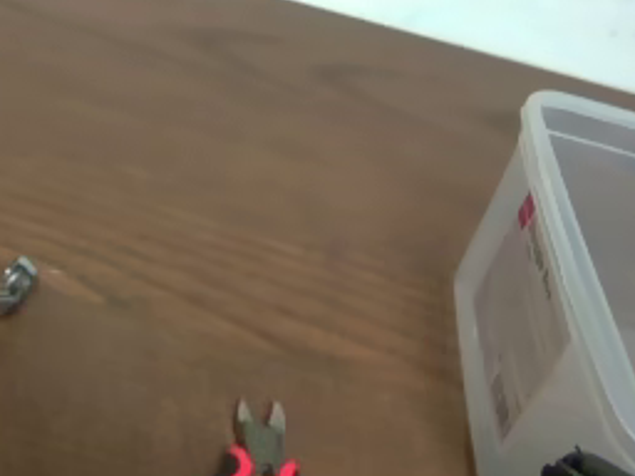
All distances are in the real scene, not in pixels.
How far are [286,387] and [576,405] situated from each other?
0.359 ft

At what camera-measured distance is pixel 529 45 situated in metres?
0.61

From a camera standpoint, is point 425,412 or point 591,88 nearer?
point 425,412

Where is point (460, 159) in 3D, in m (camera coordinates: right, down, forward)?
(0.080, -0.046, 0.495)

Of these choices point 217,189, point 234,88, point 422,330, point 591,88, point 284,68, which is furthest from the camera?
point 591,88

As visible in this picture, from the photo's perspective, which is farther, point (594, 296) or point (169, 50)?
point (169, 50)

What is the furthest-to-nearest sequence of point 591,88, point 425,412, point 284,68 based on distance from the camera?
point 591,88 > point 284,68 > point 425,412

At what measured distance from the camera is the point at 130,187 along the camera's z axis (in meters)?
0.38

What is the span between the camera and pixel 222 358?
32.1 cm

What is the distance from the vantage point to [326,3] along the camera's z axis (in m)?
0.58

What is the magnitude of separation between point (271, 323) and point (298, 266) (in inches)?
1.63

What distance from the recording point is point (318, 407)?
0.32 m

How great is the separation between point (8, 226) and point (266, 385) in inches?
5.10

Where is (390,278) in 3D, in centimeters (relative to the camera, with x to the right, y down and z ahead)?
(3.2, 1.9, 39.3)

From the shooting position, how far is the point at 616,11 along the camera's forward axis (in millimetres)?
592

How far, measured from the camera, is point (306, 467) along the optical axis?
11.72 inches

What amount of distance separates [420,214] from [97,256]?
17.8 cm

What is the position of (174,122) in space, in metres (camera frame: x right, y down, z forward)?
(-0.078, -0.063, 0.432)

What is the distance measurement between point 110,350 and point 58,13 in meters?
0.27

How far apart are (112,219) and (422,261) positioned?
6.01 inches

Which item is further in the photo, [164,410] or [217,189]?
[217,189]

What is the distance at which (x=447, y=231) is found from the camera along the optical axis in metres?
0.44

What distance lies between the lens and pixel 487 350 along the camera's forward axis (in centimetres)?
34.1
